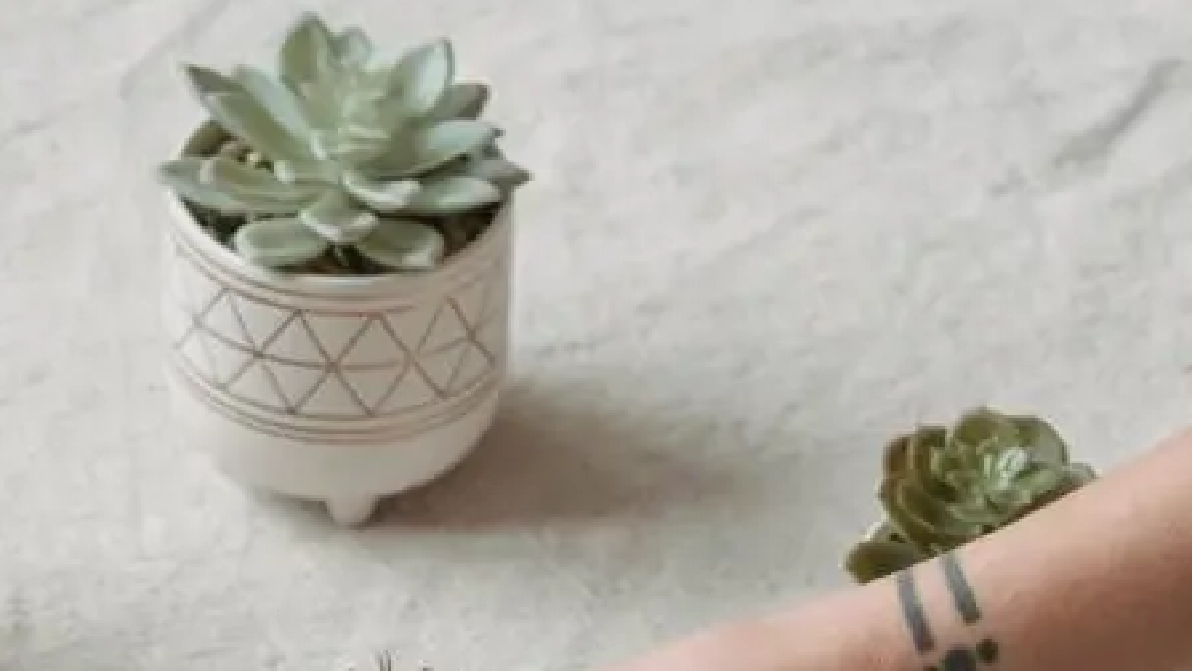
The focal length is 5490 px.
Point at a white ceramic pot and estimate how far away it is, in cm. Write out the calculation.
Position in the image: (336, 366)
Endpoints: (168, 355), (506, 374)
Apparent span = sqrt((506 - 168)^2 + (374 - 355)^2) = 339 px
True span: about 9.0 cm
Distance from the camera = focal length * true span / apparent span = 5490 * 9.0 / 339 = 145.8 cm
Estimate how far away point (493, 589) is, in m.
1.49
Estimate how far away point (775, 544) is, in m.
1.51
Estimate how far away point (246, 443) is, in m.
1.49
